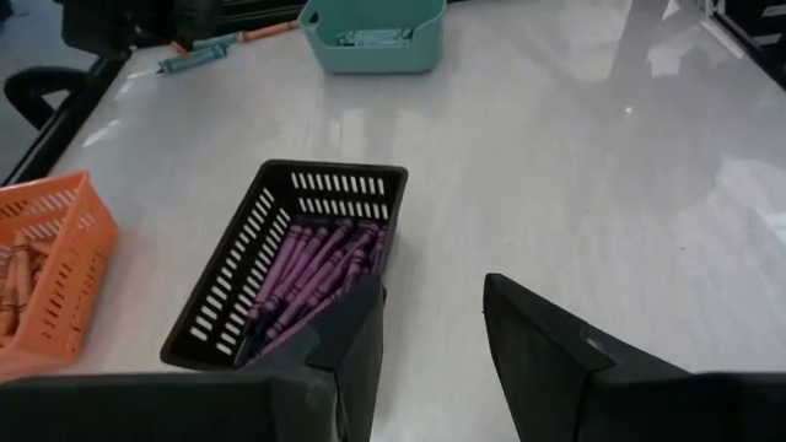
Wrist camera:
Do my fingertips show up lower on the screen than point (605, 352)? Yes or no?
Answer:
no
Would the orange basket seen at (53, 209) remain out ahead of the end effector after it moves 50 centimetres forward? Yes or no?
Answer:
no
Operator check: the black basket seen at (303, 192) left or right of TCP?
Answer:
left
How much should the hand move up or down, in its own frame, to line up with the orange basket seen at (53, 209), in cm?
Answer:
down 4.7 centimetres
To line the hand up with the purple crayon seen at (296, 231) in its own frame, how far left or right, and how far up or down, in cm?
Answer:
left 9.0 centimetres, then down 5.7 centimetres
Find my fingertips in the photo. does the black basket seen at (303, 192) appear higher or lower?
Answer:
higher
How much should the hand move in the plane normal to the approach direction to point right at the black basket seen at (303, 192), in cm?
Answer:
left 8.5 centimetres, then down 2.9 centimetres
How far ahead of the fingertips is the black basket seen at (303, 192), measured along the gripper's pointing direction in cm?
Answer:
21.0 centimetres
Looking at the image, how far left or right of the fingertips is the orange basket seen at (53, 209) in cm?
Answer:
left 30.4 centimetres
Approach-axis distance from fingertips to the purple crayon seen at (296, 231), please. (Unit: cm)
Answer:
19.6 centimetres
